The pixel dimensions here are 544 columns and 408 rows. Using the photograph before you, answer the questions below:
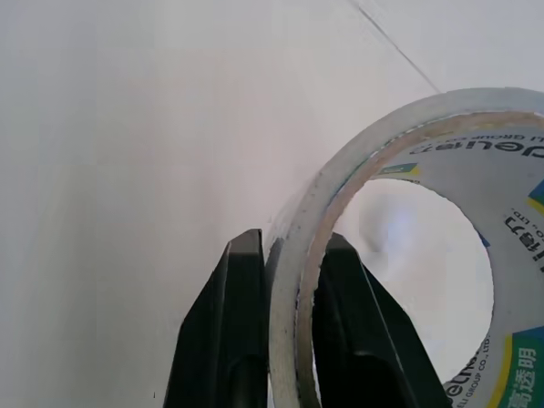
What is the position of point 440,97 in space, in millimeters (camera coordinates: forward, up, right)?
(68, 20, 32)

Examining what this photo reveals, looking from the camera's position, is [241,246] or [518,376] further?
[518,376]

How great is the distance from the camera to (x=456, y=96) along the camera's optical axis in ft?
0.223

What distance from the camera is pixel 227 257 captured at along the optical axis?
0.070 meters

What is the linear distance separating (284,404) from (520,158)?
72mm

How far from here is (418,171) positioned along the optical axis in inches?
3.64

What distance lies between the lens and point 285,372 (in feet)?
0.205

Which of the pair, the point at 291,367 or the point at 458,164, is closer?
the point at 291,367

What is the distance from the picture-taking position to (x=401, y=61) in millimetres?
271

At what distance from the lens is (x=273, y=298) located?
0.064 meters

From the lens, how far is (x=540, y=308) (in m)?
0.097

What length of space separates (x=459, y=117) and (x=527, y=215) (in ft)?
0.152

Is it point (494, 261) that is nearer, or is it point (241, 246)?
point (241, 246)

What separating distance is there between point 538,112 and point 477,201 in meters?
0.039

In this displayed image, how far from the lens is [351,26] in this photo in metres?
0.274

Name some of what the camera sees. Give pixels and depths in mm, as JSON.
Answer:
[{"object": "translucent tape roll", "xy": [518, 168], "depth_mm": 83}]

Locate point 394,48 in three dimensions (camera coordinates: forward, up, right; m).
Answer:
(0.274, 0.118, 0.093)
